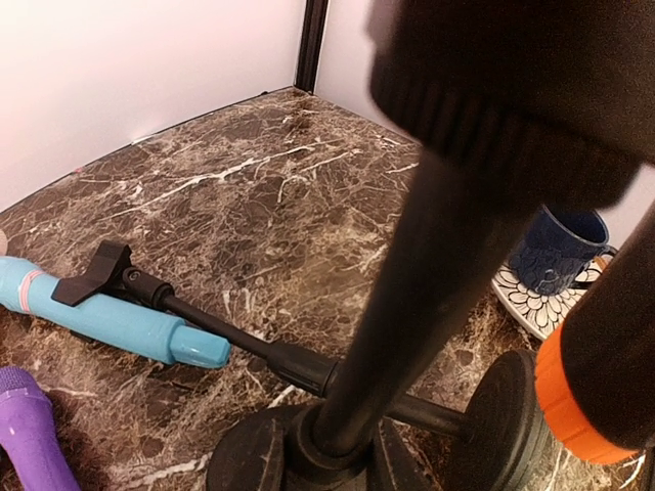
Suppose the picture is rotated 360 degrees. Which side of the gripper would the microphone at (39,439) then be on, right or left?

left

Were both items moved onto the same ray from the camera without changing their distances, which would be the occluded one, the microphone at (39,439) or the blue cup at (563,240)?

the blue cup

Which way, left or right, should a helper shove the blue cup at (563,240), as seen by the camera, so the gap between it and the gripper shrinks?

left

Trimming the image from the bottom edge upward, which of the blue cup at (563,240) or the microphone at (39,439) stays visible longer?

the blue cup

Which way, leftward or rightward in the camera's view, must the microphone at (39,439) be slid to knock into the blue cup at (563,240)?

rightward

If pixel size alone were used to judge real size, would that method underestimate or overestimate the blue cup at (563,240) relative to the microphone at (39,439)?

underestimate

